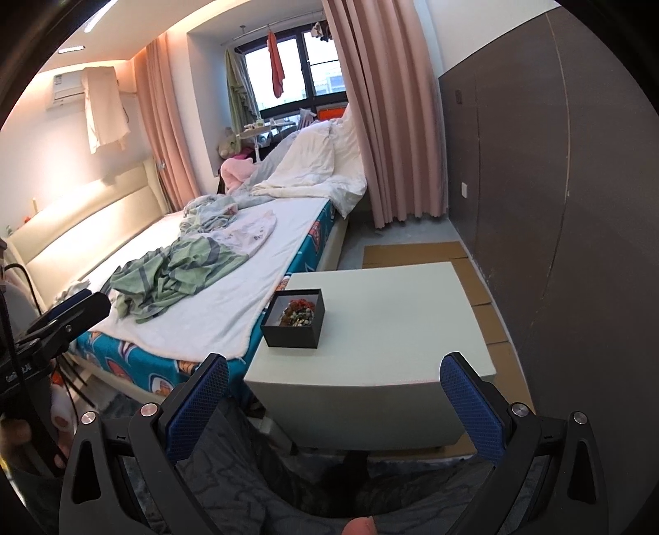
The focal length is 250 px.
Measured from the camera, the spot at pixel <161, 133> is 1.74 meters away.
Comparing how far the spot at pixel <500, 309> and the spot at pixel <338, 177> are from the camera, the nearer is the spot at pixel <500, 309>.
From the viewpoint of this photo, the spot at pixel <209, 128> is 1.92 meters away.
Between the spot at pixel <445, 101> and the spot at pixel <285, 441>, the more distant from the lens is the spot at pixel <445, 101>.
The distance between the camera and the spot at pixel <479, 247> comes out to 1.26 meters.
